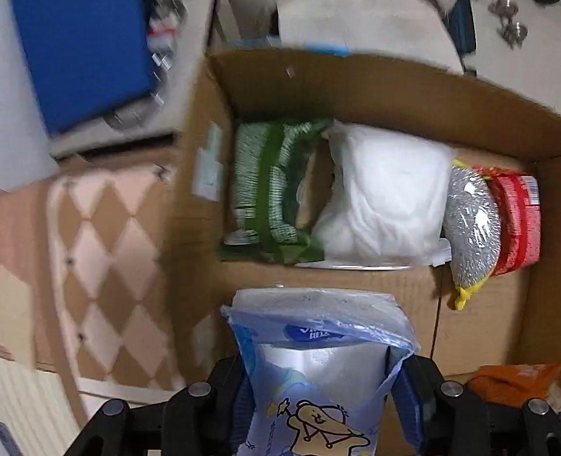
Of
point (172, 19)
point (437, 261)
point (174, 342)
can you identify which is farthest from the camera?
point (172, 19)

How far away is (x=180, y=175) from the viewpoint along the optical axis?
15.0cm

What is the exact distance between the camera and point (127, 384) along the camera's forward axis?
0.26 meters

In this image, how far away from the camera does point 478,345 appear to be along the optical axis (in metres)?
0.24

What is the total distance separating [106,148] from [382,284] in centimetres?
60.1

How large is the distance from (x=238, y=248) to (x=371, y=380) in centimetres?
14.8

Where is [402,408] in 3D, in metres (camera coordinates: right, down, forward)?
(0.035, 0.055, 0.074)

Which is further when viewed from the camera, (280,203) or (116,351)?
(116,351)

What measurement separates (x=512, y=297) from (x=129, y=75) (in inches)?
27.78

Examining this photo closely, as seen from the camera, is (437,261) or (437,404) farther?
(437,261)

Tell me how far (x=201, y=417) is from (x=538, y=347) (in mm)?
328

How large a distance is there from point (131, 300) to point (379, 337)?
0.25m

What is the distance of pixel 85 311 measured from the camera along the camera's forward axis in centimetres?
25.6

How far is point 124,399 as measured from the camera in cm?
25.5

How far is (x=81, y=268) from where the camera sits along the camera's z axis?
0.26m

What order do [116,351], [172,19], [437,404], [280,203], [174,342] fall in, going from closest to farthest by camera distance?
[437,404] → [174,342] → [280,203] → [116,351] → [172,19]

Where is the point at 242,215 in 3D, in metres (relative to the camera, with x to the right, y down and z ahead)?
(-0.025, -0.008, 0.198)

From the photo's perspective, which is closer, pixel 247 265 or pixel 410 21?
pixel 247 265

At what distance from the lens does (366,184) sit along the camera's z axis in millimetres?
186

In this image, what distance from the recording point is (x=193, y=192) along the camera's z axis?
0.558 ft

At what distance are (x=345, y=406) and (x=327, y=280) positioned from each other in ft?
0.55

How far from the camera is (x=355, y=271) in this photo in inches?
9.54

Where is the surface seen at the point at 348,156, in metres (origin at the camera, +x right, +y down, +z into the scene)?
(0.044, -0.047, 0.191)
